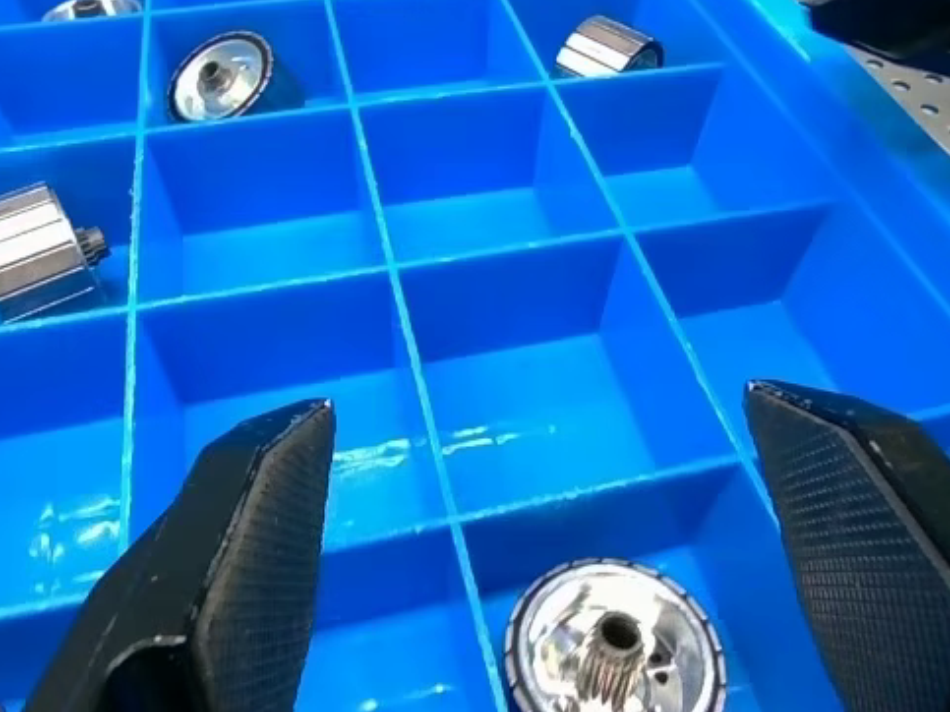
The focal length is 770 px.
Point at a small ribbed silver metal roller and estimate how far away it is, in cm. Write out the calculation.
Pixel: (604, 48)
Endpoints: (563, 46), (661, 46)
Span in the image = 661 − 563 = 98 px
Physical span ≈ 3.0 cm
Depth = focal length × physical span / span in the image = 770 × 3.0 / 98 = 23.6 cm
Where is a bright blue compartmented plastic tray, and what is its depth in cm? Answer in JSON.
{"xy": [534, 274], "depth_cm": 18.4}
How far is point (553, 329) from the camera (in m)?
0.20
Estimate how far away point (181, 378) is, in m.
0.18
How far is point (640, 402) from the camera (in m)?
0.19
